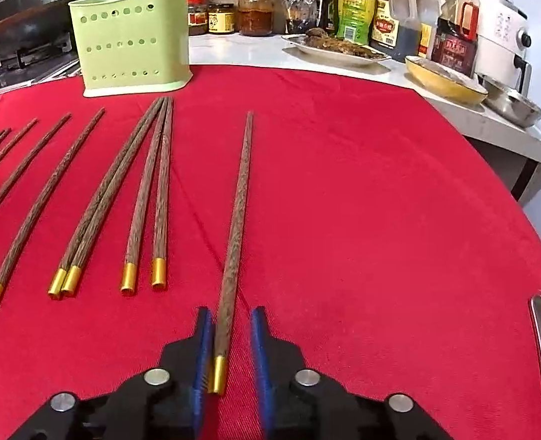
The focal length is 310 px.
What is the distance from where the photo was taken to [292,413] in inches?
2.46

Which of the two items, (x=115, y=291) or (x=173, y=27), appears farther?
(x=173, y=27)

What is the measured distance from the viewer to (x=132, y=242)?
0.153 metres

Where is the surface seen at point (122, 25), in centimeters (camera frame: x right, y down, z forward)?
(-16.1, -23.0, 27.3)

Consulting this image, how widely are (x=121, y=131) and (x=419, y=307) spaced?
0.276 metres

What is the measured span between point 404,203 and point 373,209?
0.030 metres

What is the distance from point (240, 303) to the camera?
0.140 meters

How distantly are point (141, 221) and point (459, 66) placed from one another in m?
0.765

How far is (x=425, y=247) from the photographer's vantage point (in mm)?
180

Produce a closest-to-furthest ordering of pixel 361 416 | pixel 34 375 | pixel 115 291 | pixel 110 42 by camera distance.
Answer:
pixel 361 416
pixel 34 375
pixel 115 291
pixel 110 42

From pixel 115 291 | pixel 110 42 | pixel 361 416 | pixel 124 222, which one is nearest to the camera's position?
pixel 361 416

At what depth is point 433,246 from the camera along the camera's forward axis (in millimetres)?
181

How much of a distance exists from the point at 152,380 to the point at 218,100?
11.95 inches

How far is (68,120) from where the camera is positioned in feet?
0.907

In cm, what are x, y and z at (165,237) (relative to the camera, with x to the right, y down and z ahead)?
(-5.7, 0.9, 16.1)

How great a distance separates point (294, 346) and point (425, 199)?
180 millimetres

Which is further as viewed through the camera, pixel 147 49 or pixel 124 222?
pixel 147 49

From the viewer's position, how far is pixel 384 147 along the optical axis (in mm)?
270

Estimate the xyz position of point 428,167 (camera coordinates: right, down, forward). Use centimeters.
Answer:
(14.7, -5.0, 25.6)

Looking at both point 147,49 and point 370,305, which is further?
point 147,49

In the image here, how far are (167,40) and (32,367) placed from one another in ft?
1.122

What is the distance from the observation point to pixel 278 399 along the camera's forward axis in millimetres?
66

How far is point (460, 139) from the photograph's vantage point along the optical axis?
0.324 metres
